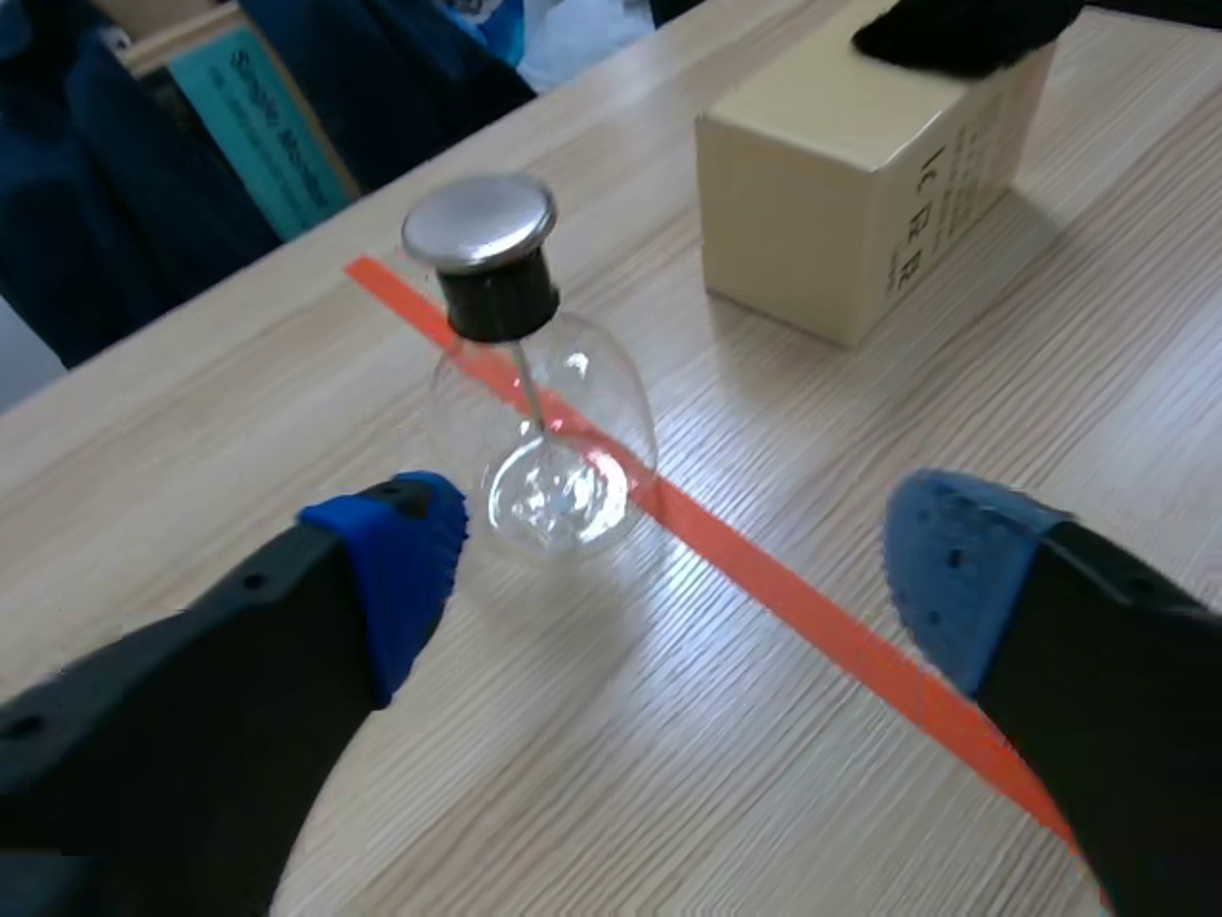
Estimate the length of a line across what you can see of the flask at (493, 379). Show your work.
Real size: about 7.6 cm
Edge pixels: (430, 406), (608, 332)
Size in pixels = sqrt((608 - 430)^2 + (406 - 332)^2) = 193 px
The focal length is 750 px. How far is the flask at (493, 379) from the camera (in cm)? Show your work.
Distance = focal length * real size / size in pixels = 750 * 7.6 / 193 = 29.5 cm
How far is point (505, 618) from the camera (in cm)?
31.9
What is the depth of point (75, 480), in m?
0.41
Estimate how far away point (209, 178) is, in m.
0.51
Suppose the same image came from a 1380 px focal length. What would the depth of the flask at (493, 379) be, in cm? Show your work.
Distance = focal length * real size / size in pixels = 1380 * 7.6 / 193 = 54.3 cm
